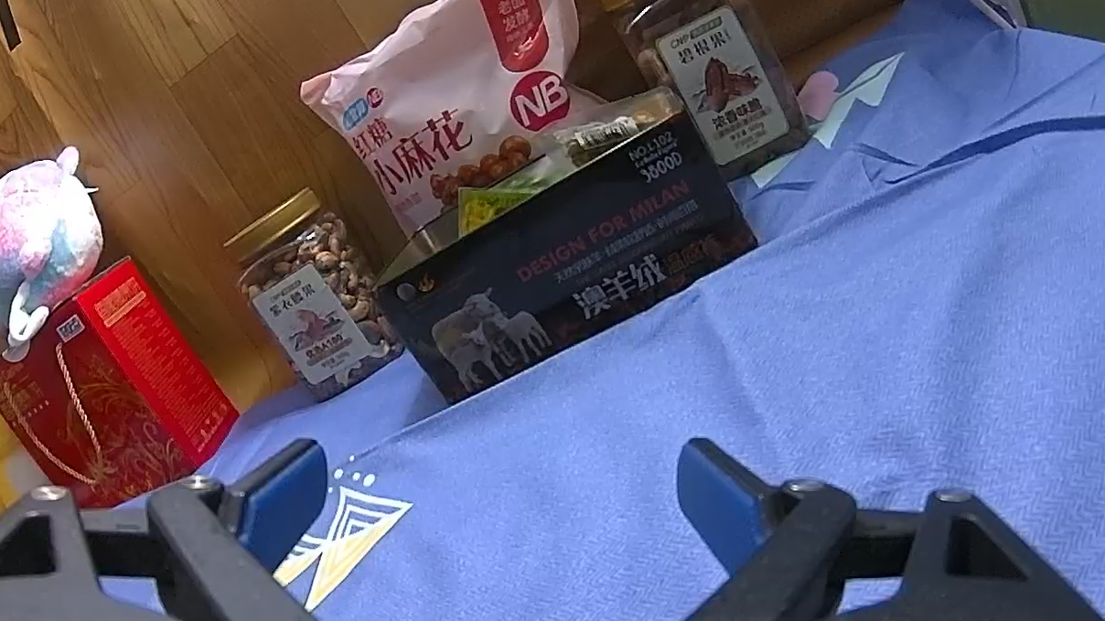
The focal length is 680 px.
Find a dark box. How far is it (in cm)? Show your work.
Location: (620, 235)
Endpoints: (405, 344), (714, 163)
Size in pixels = sqrt((714 - 405)^2 + (344 - 163)^2) = 358 px
True size ≈ 20.1 cm
Depth = focal length * true size / size in pixels = 680 * 20.1 / 358 = 38.2 cm
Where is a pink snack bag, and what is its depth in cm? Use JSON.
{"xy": [443, 112], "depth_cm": 49.5}
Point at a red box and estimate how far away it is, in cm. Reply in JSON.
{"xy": [112, 401], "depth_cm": 54.7}
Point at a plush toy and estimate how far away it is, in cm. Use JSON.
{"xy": [37, 248], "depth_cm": 49.6}
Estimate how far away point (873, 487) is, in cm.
17.8
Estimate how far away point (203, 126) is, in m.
0.583
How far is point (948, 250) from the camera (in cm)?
23.6
